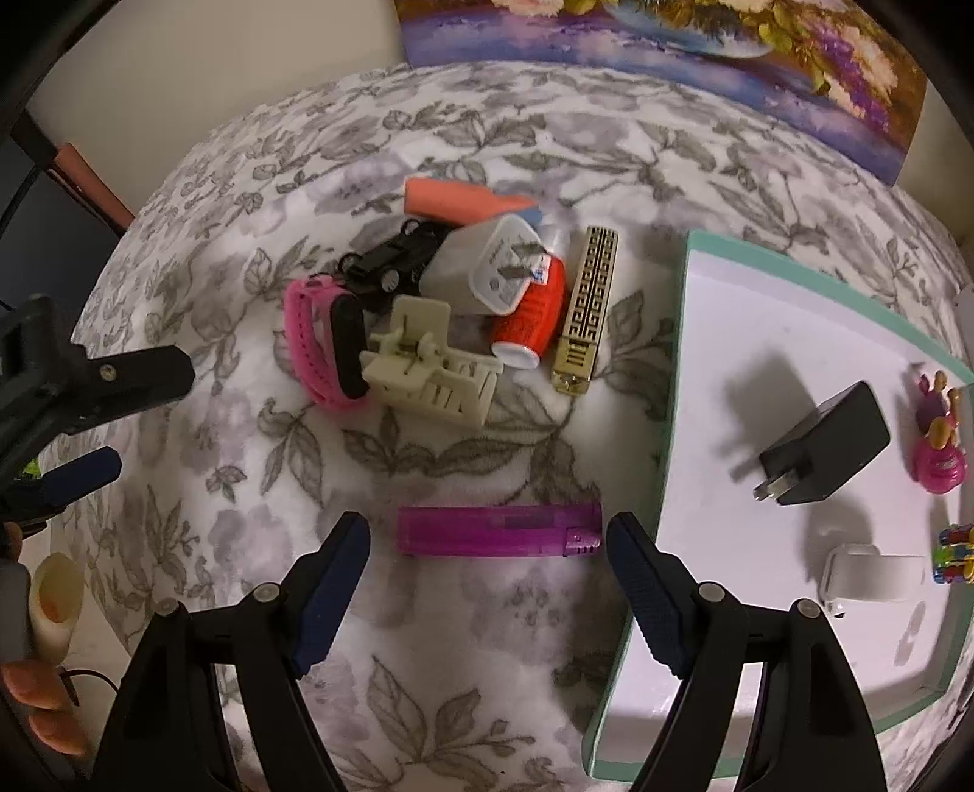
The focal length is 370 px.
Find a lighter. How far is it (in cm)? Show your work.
Location: (500, 532)
Opposite edges: (498, 505), (500, 558)
Span in pixels = √((500 − 498)² + (558 − 505)²) = 53 px
Actual span ≈ 2.0 cm
Depth = focal length × actual span / span in pixels = 370 × 2.0 / 53 = 14.0 cm
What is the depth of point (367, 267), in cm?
15.3
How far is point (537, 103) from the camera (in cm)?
22.4
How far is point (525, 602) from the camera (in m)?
0.136
